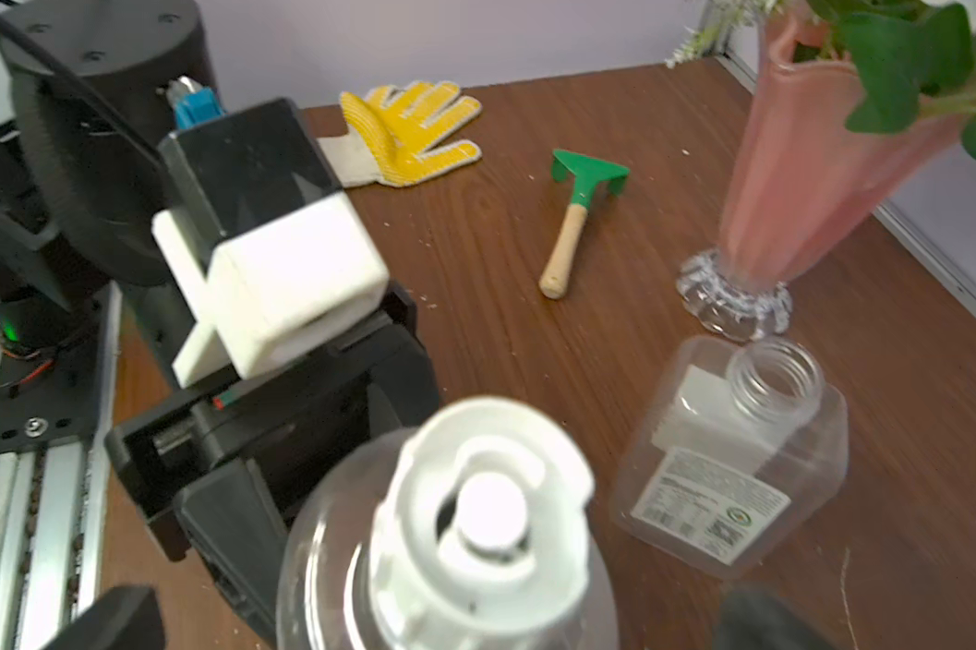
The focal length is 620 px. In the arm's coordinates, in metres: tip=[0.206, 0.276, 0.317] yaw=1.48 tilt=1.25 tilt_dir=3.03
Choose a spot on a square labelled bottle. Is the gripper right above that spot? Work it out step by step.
Square labelled bottle: at (731, 466)
Where the gripper would land: (414, 621)
Error right in the picture: about 0.172 m
Error up in the picture: about 0.125 m
Picture right, in the arm's axes = (cos(yaw), sin(yaw)) = (cos(1.48), sin(1.48)) = (0.091, 0.996)
Picture up, in the arm's axes = (-sin(yaw), cos(yaw)) = (-0.996, 0.091)
Move = error right * picture right + error up * picture up = 0.172 * (0.091, 0.996) + 0.125 * (-0.996, 0.091) = (-0.109, 0.183) m
New position = tip + move = (0.206, 0.276) + (-0.109, 0.183) = (0.097, 0.459) m
Length of the move = sqrt((-0.109)^2 + 0.183^2) = 0.213 m
Lined up (within 0.02 m)? 0.213 >= 0.02, so no
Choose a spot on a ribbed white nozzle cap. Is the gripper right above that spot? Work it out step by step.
Ribbed white nozzle cap: at (482, 533)
Where the gripper would land: (414, 621)
Error right in the picture: about 0.007 m
Error up in the picture: about 0.003 m
Picture right, in the arm's axes = (cos(yaw), sin(yaw)) = (cos(1.48), sin(1.48)) = (0.091, 0.996)
Picture up, in the arm's axes = (-sin(yaw), cos(yaw)) = (-0.996, 0.091)
Move = error right * picture right + error up * picture up = 0.007 * (0.091, 0.996) + 0.003 * (-0.996, 0.091) = (-0.002, 0.007) m
New position = tip + move = (0.206, 0.276) + (-0.002, 0.007) = (0.204, 0.283) m
Length of the move = sqrt((-0.002)^2 + 0.007^2) = 0.007 m
Lined up (within 0.02 m)? 0.007 < 0.02, so yes
